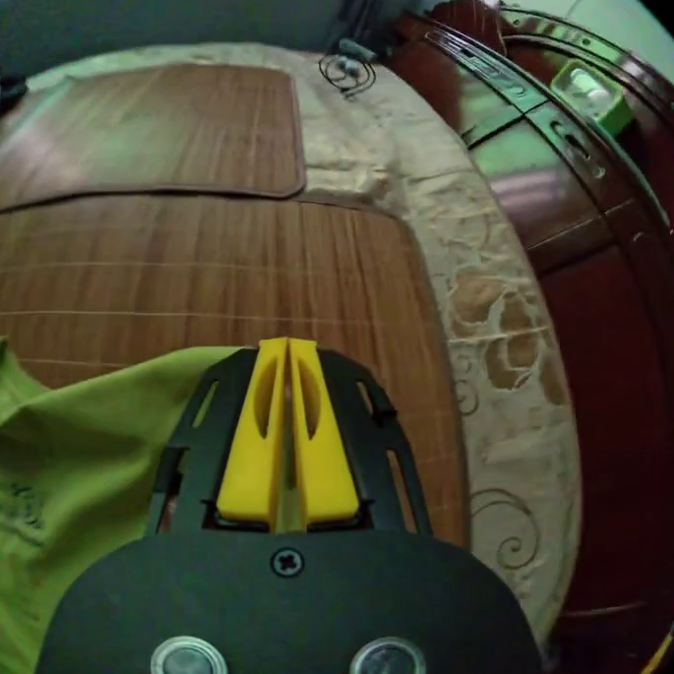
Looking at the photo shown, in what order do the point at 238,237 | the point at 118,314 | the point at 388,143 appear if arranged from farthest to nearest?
the point at 388,143 → the point at 238,237 → the point at 118,314

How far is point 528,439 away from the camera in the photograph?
296 millimetres

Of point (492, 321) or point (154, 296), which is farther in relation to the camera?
point (492, 321)

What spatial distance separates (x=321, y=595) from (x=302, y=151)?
0.543 meters

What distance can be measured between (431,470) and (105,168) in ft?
2.035

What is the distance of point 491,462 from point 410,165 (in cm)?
51.3

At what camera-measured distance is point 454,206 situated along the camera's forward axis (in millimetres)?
430

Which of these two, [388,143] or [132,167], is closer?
[132,167]

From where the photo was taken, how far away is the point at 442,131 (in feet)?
1.696

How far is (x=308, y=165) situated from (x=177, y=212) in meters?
0.230

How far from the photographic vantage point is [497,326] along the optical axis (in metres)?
0.356

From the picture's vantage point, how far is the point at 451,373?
343 mm

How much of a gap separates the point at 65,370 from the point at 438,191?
60.0 cm

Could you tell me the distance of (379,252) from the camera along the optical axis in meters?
0.380

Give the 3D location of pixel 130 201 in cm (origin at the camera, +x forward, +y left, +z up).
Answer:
(28.1, 27.1, 19.3)

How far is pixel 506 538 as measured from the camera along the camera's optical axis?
257mm

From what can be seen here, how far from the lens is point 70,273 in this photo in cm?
22.2

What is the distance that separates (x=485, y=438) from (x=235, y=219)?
1.382 feet

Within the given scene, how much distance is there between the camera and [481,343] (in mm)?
352

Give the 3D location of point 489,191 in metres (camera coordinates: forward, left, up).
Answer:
(0.429, -0.284, 0.263)

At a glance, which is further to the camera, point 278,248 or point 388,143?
point 388,143

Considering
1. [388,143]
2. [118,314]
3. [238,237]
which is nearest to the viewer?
[118,314]

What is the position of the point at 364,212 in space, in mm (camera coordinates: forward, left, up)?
(405, -46, 192)
